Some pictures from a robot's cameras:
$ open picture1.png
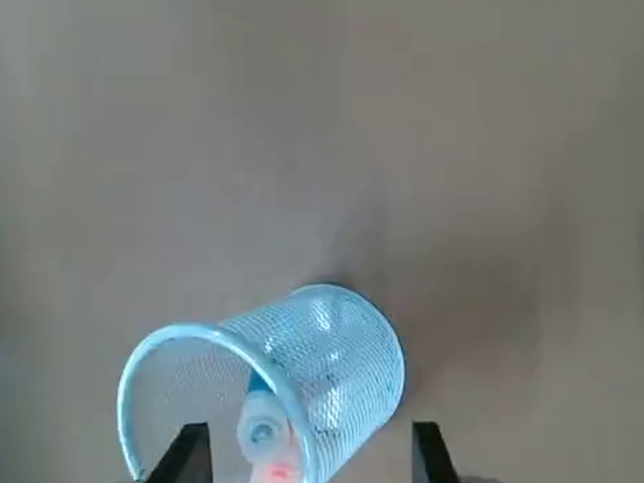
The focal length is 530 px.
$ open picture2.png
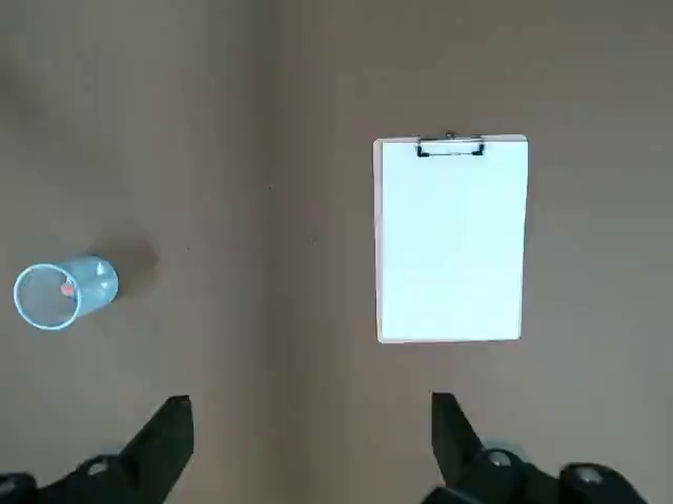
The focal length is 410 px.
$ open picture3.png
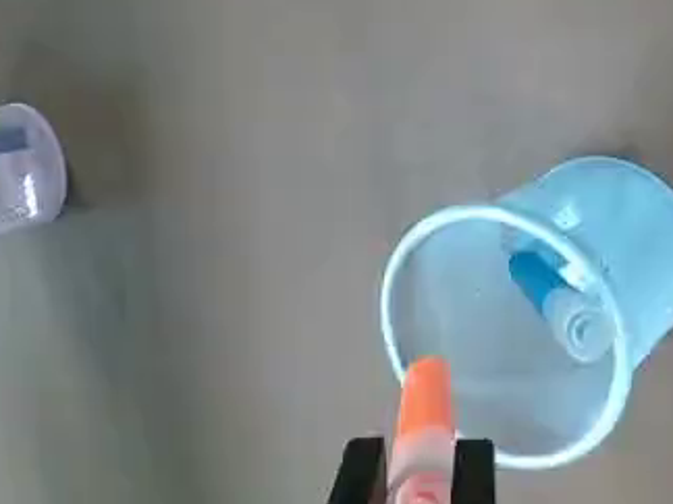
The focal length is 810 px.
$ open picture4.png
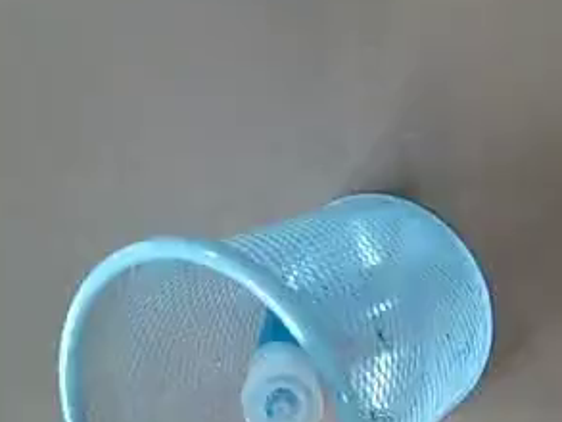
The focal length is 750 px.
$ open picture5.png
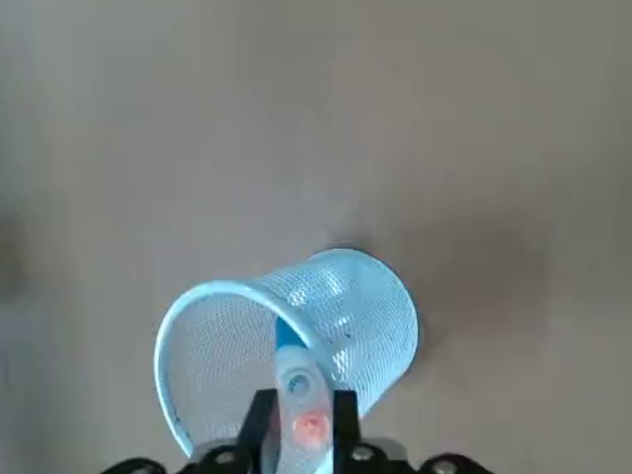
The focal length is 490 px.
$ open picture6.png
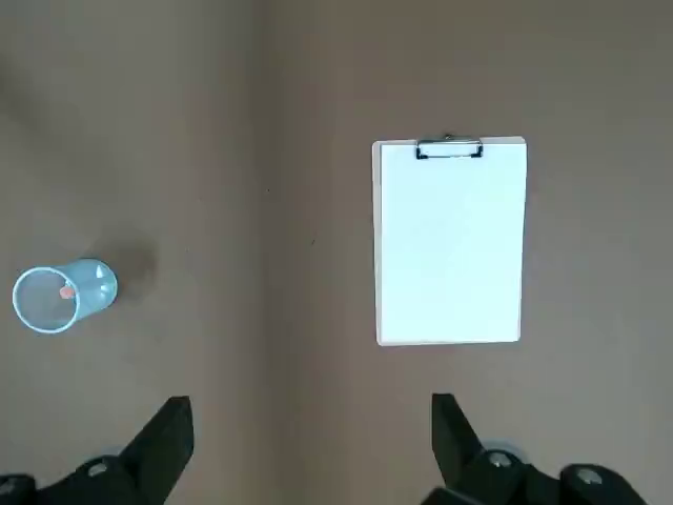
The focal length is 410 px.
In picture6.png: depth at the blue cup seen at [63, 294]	57.3 centimeters
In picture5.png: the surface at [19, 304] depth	42.1 centimeters
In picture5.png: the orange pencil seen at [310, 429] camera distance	15.7 centimeters
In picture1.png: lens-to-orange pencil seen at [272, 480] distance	18.8 centimeters
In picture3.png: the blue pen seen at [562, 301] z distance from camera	26.9 centimeters
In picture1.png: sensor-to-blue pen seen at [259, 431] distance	18.7 centimeters
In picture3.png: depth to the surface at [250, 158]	44.0 centimeters
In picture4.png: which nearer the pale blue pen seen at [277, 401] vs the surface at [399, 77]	the pale blue pen seen at [277, 401]
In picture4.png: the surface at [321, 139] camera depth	25.5 centimeters
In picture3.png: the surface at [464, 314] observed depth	28.0 centimeters
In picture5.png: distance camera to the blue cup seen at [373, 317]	21.2 centimeters
